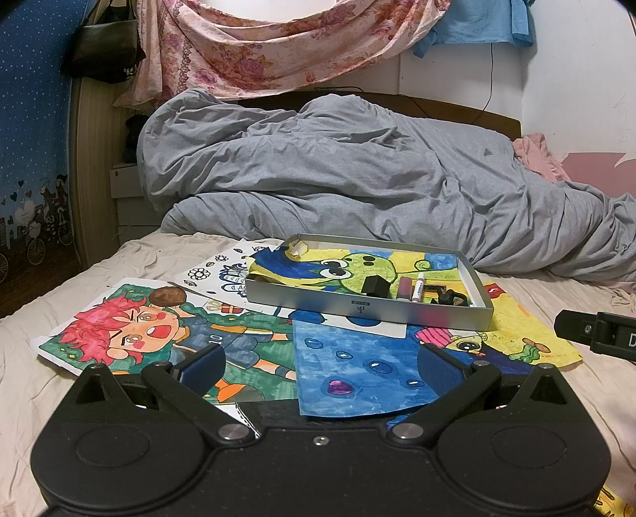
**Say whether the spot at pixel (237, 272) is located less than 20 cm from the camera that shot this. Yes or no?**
no

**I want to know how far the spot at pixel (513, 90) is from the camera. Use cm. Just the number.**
115.3

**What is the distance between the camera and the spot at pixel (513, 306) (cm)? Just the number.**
41.7

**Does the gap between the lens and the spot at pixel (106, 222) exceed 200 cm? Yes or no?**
no

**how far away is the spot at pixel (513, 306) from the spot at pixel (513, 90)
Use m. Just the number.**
1.494

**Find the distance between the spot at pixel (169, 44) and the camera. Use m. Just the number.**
0.912

